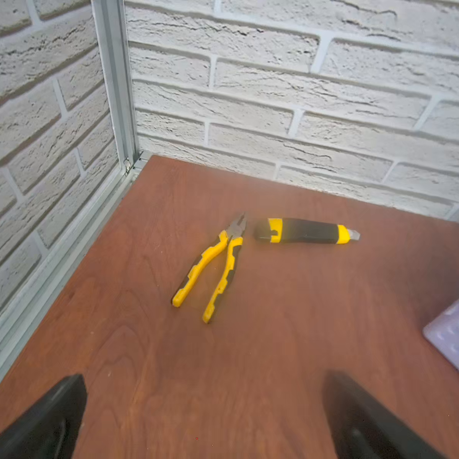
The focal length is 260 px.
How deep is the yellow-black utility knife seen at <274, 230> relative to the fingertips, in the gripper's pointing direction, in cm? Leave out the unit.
26.7
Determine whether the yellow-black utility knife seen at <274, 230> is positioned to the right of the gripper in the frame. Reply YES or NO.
YES.
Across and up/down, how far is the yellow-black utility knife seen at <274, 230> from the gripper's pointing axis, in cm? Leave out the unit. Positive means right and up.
9.6, -7.2
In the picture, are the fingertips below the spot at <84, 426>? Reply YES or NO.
NO.
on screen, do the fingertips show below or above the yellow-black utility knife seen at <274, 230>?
Below.
